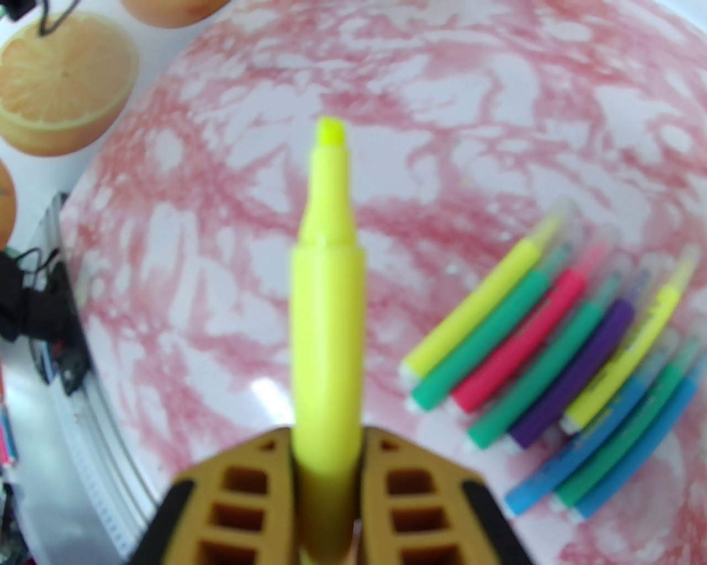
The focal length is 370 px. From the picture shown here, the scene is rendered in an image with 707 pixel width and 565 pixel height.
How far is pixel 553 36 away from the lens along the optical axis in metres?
0.214

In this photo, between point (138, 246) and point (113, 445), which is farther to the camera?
point (138, 246)

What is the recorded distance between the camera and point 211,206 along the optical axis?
301 millimetres

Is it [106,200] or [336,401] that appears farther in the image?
[106,200]

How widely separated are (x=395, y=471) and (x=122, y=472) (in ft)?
1.042

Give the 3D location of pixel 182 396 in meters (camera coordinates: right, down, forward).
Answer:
(-0.113, 0.098, 0.253)

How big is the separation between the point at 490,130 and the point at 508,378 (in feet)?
0.514

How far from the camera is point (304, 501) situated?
0.074 m

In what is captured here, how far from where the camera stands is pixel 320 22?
338 millimetres

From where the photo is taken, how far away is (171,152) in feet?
1.188

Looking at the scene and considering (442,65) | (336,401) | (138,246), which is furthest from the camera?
(138,246)

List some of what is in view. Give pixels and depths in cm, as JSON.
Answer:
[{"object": "pens", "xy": [552, 354], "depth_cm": 15.1}, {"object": "yellow pen", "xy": [328, 309], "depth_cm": 6.7}]

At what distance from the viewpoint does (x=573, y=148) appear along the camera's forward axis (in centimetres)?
18.7

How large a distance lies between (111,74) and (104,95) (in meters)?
0.041

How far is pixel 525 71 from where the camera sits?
21.7 cm

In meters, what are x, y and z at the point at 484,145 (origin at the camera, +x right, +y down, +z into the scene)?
(0.099, -0.078, 0.214)

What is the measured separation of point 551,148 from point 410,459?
21.0 cm

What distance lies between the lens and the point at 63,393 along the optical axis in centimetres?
33.3
